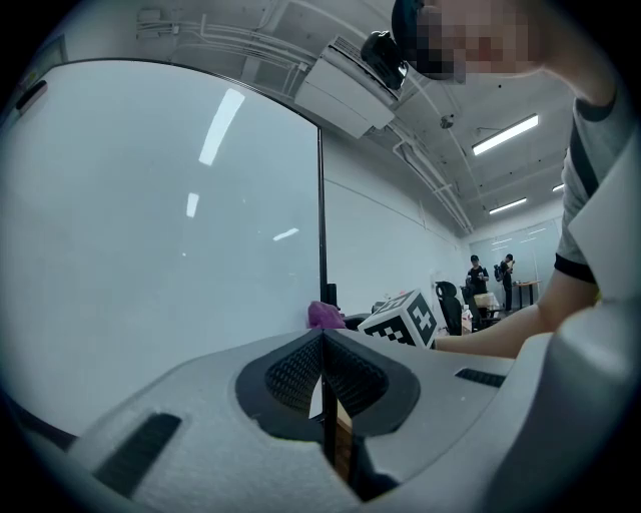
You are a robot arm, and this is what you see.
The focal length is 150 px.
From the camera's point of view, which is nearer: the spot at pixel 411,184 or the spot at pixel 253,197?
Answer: spot at pixel 253,197
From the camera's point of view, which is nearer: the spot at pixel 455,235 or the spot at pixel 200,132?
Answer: spot at pixel 200,132
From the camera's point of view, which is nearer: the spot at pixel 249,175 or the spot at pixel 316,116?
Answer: spot at pixel 249,175
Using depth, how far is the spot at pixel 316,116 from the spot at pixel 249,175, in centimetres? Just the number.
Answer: 200.6
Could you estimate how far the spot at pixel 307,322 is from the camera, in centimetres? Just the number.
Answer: 29.4
